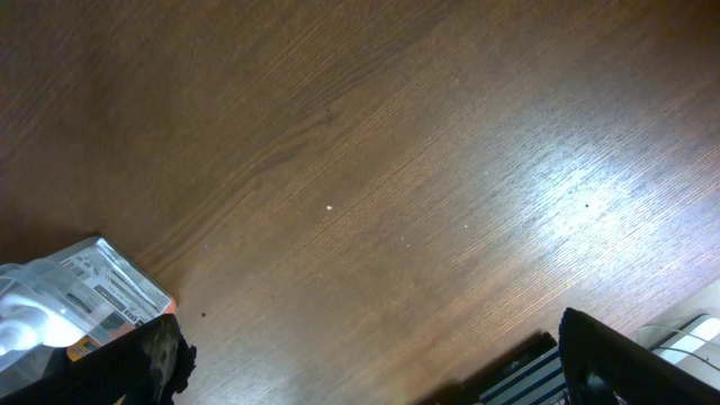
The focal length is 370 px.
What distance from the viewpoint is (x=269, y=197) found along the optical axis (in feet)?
1.151

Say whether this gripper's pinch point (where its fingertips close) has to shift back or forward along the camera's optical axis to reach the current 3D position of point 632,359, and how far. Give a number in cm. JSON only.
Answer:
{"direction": "back", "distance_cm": 2.6}

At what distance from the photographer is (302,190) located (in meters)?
0.348

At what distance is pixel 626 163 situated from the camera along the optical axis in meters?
0.341

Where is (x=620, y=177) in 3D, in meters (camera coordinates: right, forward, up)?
(0.251, 0.345, 0.023)

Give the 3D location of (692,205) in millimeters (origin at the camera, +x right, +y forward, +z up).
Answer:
(327, 353, -4)

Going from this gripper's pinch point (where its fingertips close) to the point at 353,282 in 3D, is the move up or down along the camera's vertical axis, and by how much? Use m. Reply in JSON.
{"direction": "down", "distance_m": 0.049}

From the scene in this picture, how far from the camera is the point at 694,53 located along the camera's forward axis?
1.028 feet

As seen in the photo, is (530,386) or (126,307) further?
(530,386)

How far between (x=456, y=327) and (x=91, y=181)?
0.396m

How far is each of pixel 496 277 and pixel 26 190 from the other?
1.549 ft

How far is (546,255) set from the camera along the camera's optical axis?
0.368m

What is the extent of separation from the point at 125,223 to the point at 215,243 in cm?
9.0

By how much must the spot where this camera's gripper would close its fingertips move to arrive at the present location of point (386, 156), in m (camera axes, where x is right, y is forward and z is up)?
(0.028, 0.245, 0.076)

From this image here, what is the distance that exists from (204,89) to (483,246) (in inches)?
11.90

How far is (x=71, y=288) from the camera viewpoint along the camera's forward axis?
29.3cm

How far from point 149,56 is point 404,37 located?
0.221m

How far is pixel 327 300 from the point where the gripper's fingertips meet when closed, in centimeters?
29.8

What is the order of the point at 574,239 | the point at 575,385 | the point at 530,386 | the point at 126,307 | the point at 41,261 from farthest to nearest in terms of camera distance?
the point at 530,386
the point at 574,239
the point at 126,307
the point at 41,261
the point at 575,385

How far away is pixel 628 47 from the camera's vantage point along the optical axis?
0.312m

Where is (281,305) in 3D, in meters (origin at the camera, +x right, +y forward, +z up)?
(-0.079, 0.384, -0.110)

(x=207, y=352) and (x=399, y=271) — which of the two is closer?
(x=399, y=271)

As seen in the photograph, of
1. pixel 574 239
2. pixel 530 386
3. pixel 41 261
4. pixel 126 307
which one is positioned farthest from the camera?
pixel 530 386

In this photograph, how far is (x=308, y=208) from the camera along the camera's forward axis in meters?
0.354

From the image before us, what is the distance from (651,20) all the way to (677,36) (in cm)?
2.8

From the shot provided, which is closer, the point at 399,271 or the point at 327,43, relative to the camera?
the point at 327,43

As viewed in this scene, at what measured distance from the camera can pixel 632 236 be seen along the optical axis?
1.188ft
